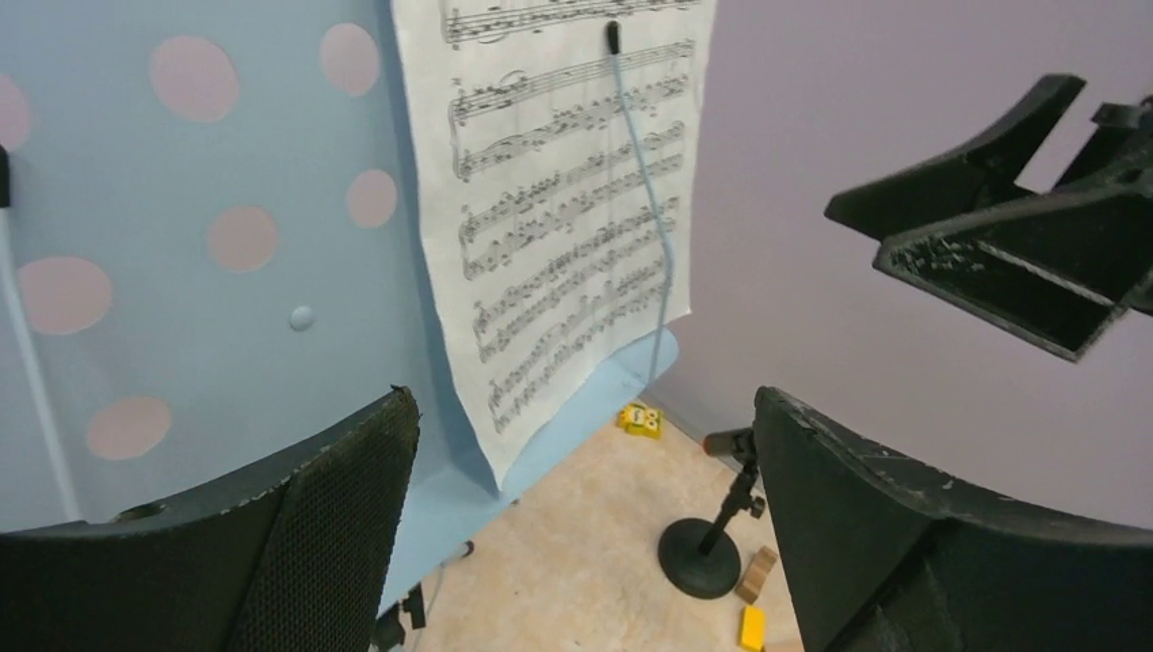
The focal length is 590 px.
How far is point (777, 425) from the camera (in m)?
0.131
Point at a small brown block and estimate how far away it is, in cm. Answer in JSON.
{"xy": [751, 584], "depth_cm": 75.7}
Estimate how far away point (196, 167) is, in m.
0.153
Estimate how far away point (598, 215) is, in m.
0.307
